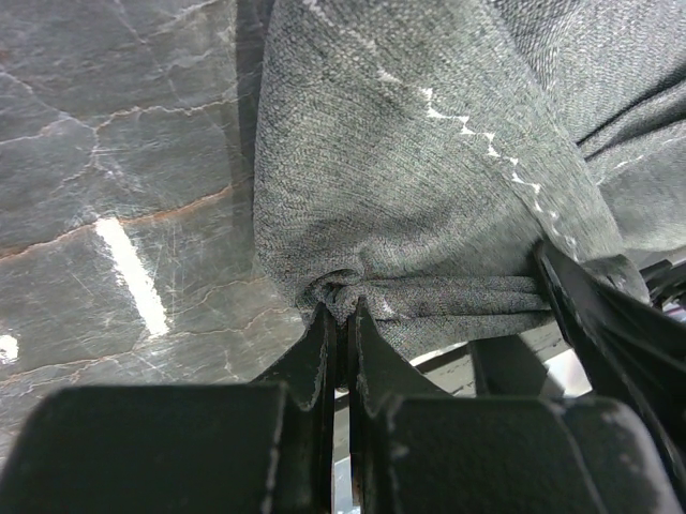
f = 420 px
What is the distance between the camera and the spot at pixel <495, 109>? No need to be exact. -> Depth: 13 cm.
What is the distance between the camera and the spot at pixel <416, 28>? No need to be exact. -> Depth: 10 cm.
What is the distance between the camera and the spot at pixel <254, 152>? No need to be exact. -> Depth: 11 cm.
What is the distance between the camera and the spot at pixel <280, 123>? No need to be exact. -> Depth: 10 cm.
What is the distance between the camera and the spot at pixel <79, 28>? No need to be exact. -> Depth: 7 cm.
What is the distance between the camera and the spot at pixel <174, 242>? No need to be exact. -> Depth: 12 cm.
